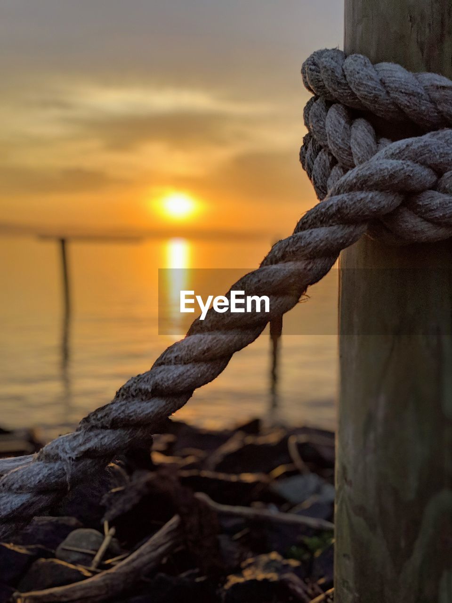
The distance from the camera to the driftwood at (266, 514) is 328.2 centimeters.
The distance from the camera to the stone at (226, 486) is 346.8 centimeters.
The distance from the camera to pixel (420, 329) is 216.4 centimeters.
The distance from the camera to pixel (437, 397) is 217.7 centimeters.
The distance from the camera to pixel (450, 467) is 219.2 centimeters.
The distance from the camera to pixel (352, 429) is 225.1 centimeters.
